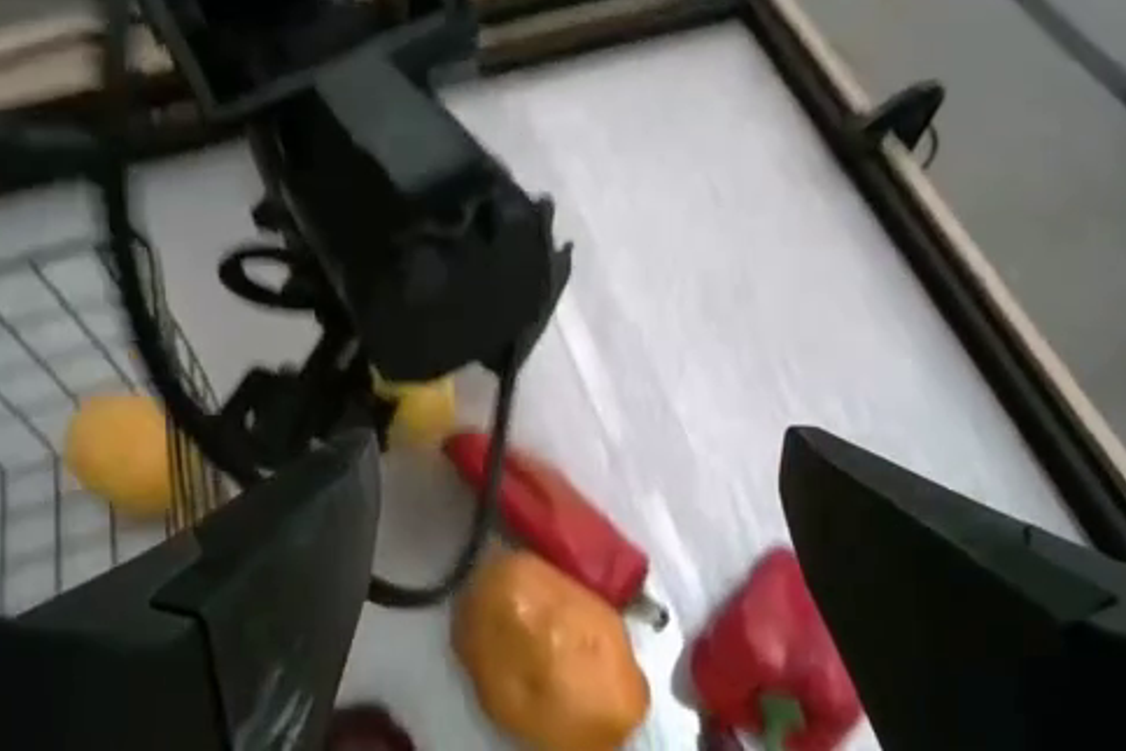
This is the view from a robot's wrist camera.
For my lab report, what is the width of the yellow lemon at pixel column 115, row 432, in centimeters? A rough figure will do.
5 centimeters
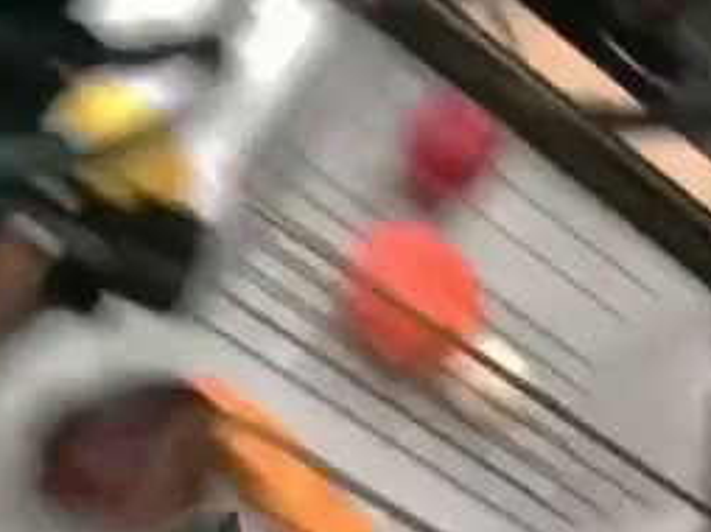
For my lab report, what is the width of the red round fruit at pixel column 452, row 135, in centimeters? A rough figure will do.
7 centimeters
